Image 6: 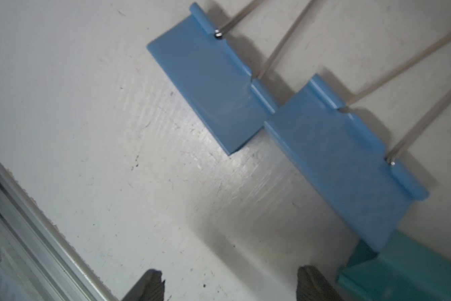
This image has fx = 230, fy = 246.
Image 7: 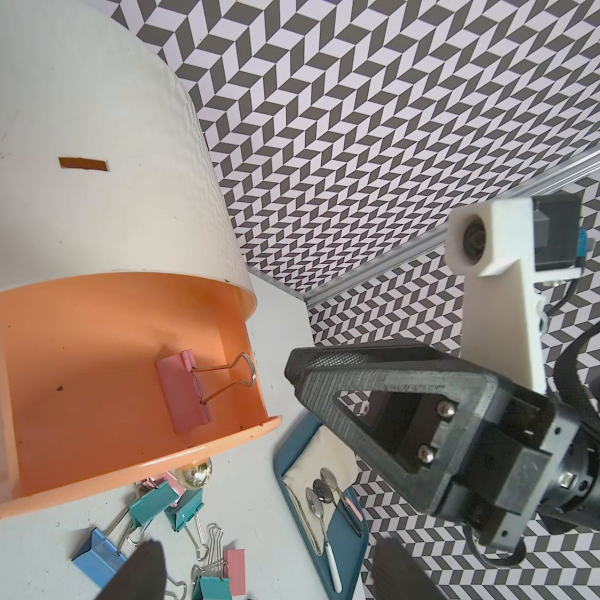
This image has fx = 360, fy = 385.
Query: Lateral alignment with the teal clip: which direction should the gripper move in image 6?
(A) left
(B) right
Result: B
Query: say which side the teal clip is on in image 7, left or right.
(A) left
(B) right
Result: A
